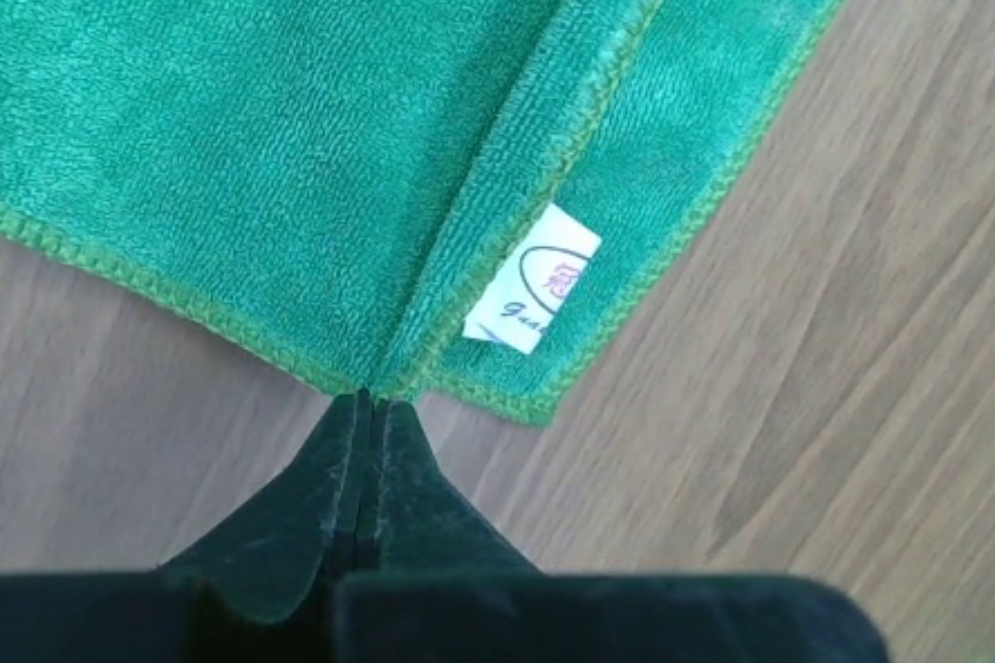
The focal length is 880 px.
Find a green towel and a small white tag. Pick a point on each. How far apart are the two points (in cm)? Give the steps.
Green towel: pixel (265, 45), depth ≈ 15.6 cm
Small white tag: pixel (525, 294), depth ≈ 16.6 cm
Offset in the image plane ≈ 6.5 cm
Depth offset = 16.6 - 15.6 = 1.0 cm
Distance = √(offset in the image plane² + depth offset²) = √(6.5² + 1.0²) = 6.6 cm
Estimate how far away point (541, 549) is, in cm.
21.0
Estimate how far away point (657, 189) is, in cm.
17.4
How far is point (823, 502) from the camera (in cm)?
21.8
